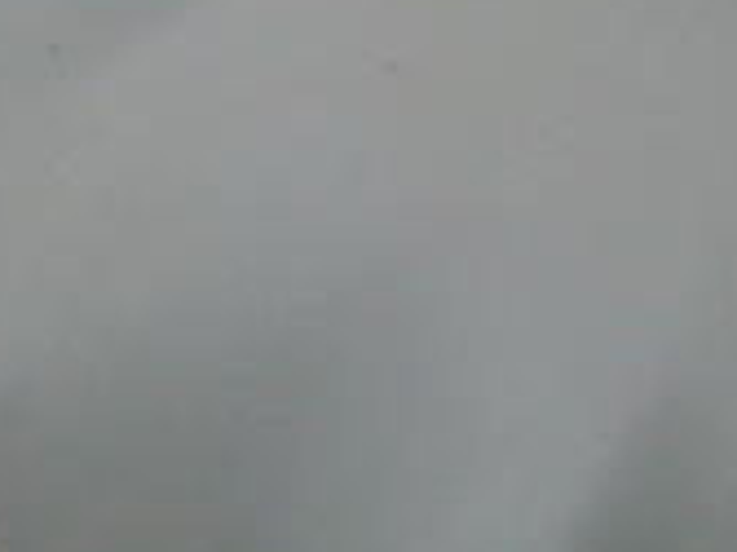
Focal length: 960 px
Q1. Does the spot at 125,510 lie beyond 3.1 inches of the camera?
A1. yes

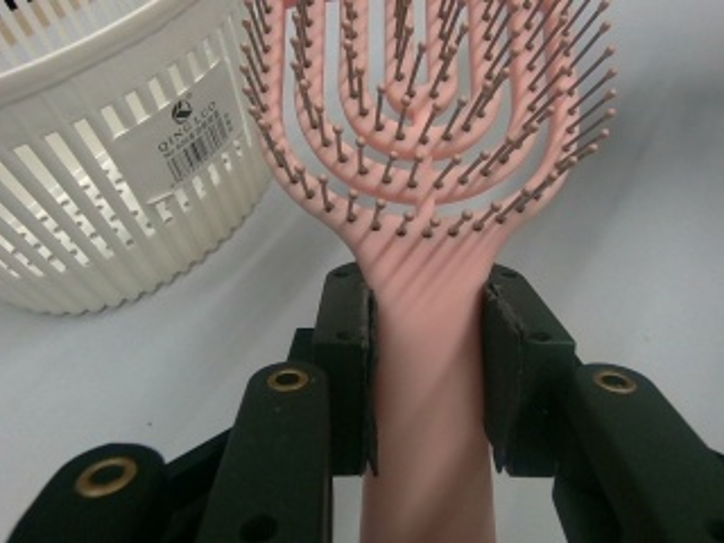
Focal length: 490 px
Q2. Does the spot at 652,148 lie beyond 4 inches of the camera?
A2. yes

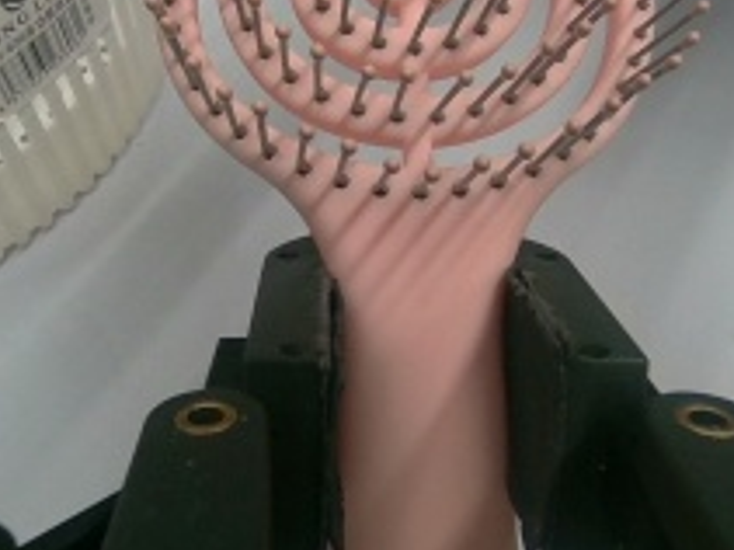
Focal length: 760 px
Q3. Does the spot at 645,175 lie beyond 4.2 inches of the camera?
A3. yes

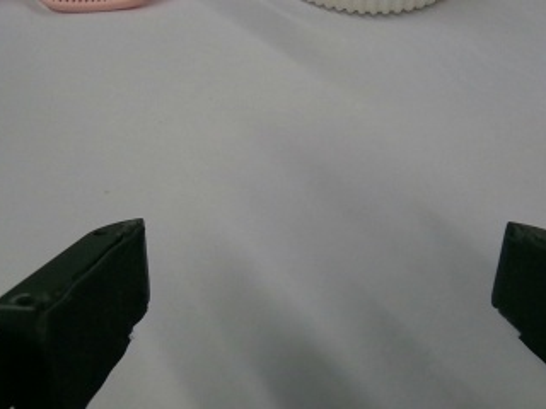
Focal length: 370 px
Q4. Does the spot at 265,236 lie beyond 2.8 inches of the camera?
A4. yes

